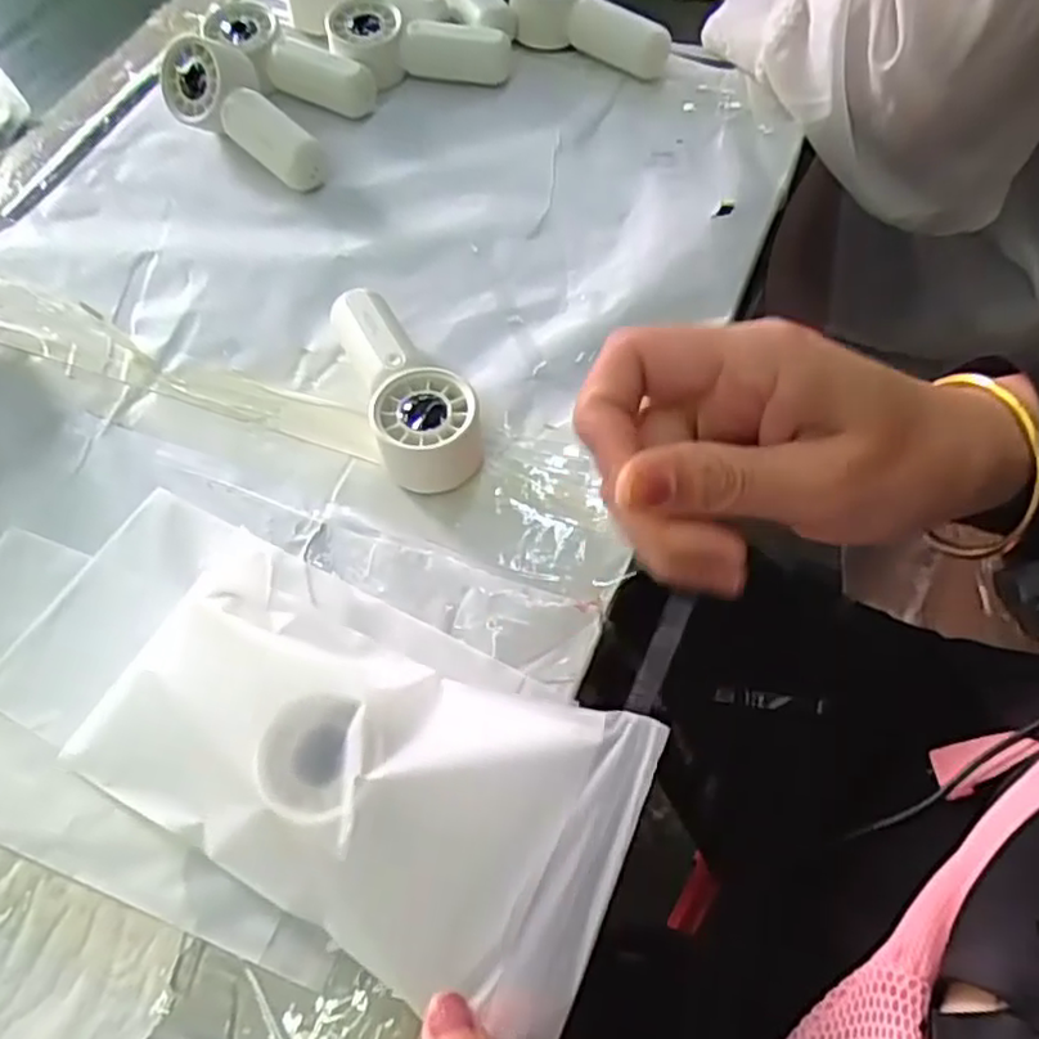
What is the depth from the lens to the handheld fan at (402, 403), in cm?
38.4
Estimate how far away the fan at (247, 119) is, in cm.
46.8
